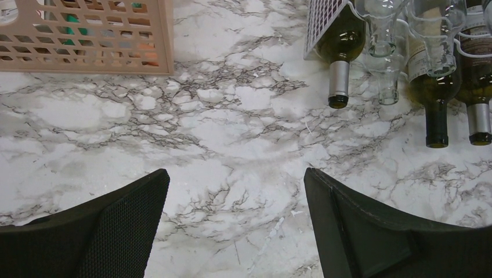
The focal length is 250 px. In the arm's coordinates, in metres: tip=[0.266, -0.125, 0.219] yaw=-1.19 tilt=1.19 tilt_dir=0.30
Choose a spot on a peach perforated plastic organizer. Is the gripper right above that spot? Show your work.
Peach perforated plastic organizer: pixel (93, 36)
Where the gripper would land: (209, 200)
Gap right in the picture: about -0.146 m
Gap up in the picture: about 0.174 m
Picture right, in the arm's axes = (cos(yaw), sin(yaw)) = (cos(-1.19), sin(-1.19)) = (0.372, -0.928)
Picture up, in the arm's axes = (-sin(yaw), cos(yaw)) = (0.928, 0.372)
Move = gap right * picture right + gap up * picture up = -0.146 * (0.372, -0.928) + 0.174 * (0.928, 0.372) = (0.107, 0.200) m
New position = tip + move = (0.266, -0.125) + (0.107, 0.200) = (0.373, 0.075) m
Length of the move = sqrt(0.107^2 + 0.200^2) = 0.227 m
Lined up (within 0.02 m)? 0.227 >= 0.02, so no
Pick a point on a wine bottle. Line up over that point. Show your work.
Wine bottle: pixel (433, 91)
Where the gripper would land: (209, 200)
Gap right in the picture: about 0.355 m
Gap up in the picture: about 0.178 m
Picture right, in the arm's axes = (cos(yaw), sin(yaw)) = (cos(-1.19), sin(-1.19)) = (0.372, -0.928)
Picture up, in the arm's axes = (-sin(yaw), cos(yaw)) = (0.928, 0.372)
Move = gap right * picture right + gap up * picture up = 0.355 * (0.372, -0.928) + 0.178 * (0.928, 0.372) = (0.297, -0.263) m
New position = tip + move = (0.266, -0.125) + (0.297, -0.263) = (0.563, -0.388) m
Length of the move = sqrt(0.297^2 + (-0.263)^2) = 0.397 m
Lined up already (within 0.02 m)? 0.397 >= 0.02, so no
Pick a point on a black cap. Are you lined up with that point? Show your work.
Black cap: pixel (337, 101)
Where the gripper would land: (209, 200)
Gap right in the picture: about 0.173 m
Gap up in the picture: about 0.140 m
Picture right, in the arm's axes = (cos(yaw), sin(yaw)) = (cos(-1.19), sin(-1.19)) = (0.372, -0.928)
Picture up, in the arm's axes = (-sin(yaw), cos(yaw)) = (0.928, 0.372)
Move = gap right * picture right + gap up * picture up = 0.173 * (0.372, -0.928) + 0.140 * (0.928, 0.372) = (0.194, -0.108) m
New position = tip + move = (0.266, -0.125) + (0.194, -0.108) = (0.460, -0.233) m
Length of the move = sqrt(0.194^2 + (-0.108)^2) = 0.222 m
Lined up (within 0.02 m)? 0.222 >= 0.02, so no
